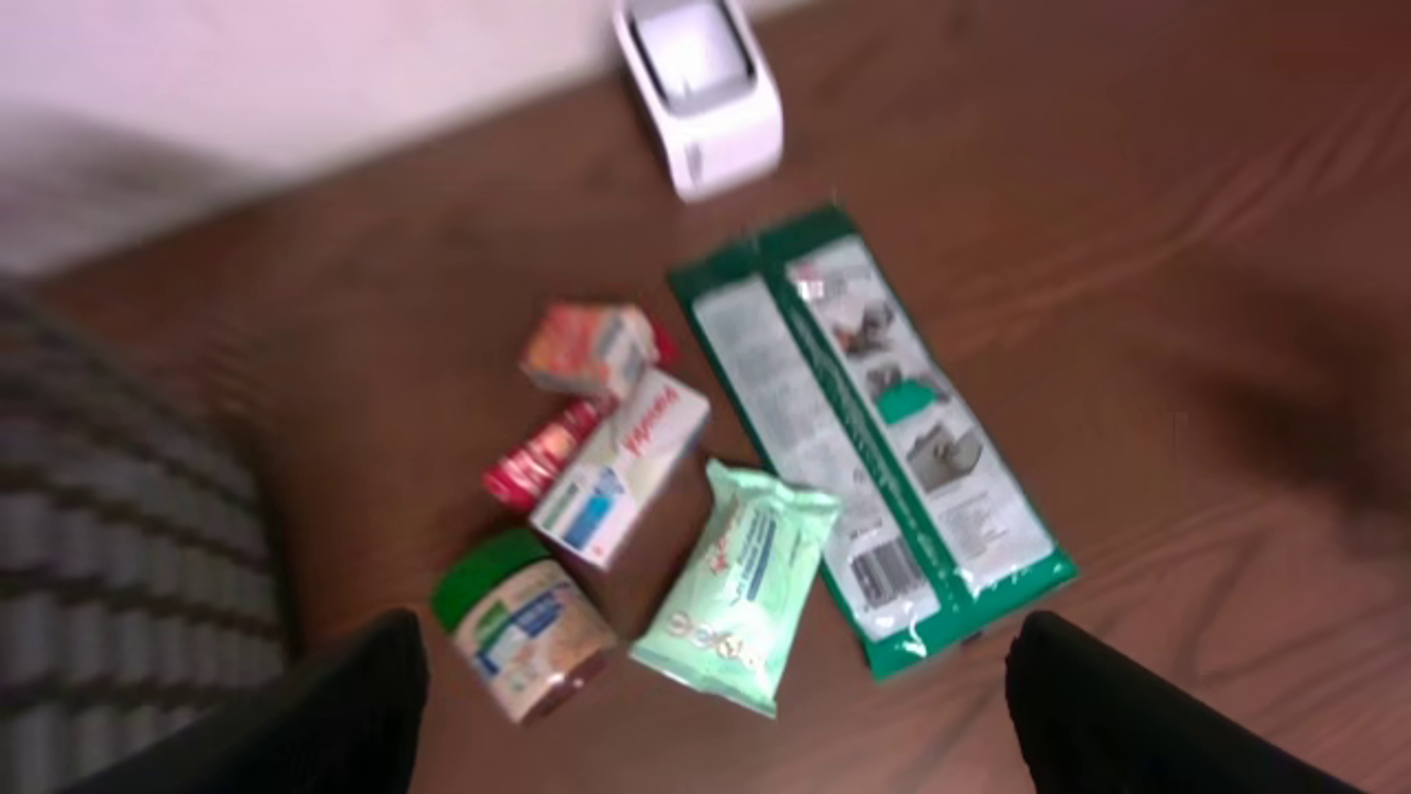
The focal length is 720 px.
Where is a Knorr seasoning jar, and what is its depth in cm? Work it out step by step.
Location: (532, 636)
Edges: (467, 554), (574, 692)
Apparent span = √((574 - 467)² + (692 - 554)²) = 175 px
True span ≈ 9.1 cm
Distance from the camera = focal length · true span / apparent span = 720 · 9.1 / 175 = 37.4 cm
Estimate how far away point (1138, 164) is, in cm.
54.2
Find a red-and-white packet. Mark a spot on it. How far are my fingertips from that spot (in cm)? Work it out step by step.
Where the fingertips would meet: pixel (705, 651), depth ≈ 9.5 cm
Red-and-white packet: pixel (521, 477), depth ≈ 44.8 cm
Ahead = object depth - fingertip depth = 44.8 - 9.5 = 35.3 cm
Right of the fingertips ≈ -11.8 cm
Down from the fingertips ≈ 1.6 cm
Total distance = √(ahead² + right² + down²) = √(35.3² + (-11.8)² + 1.6²) = 37.3 cm
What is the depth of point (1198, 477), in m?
0.452
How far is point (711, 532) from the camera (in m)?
0.423
